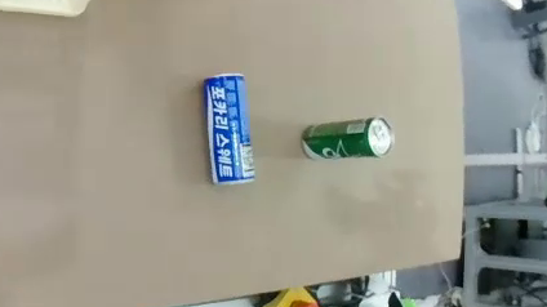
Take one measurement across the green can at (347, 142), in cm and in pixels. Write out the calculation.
Real span ~ 4.9 cm
Endpoints: (347, 120), (348, 156)
Apparent span = sqrt((348 - 347)**2 + (156 - 120)**2) = 36 px
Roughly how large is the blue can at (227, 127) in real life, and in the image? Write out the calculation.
Real span ~ 13.1 cm
Endpoints: (223, 74), (233, 182)
Apparent span = sqrt((233 - 223)**2 + (182 - 74)**2) = 108 px
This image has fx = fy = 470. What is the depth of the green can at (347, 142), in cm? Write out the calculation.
Distance = focal length * real span / apparent span = 470 * 4.9 / 36 = 64.0 cm
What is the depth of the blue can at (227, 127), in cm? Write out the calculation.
Distance = focal length * real span / apparent span = 470 * 13.1 / 108 = 57.0 cm
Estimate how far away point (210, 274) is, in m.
0.605
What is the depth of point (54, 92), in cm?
48.5
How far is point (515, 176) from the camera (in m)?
3.136
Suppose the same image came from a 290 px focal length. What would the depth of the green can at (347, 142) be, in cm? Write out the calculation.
Distance = focal length * real span / apparent span = 290 * 4.9 / 36 = 39.5 cm
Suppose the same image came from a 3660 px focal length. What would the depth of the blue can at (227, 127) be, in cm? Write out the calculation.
Distance = focal length * real span / apparent span = 3660 * 13.1 / 108 = 443.9 cm
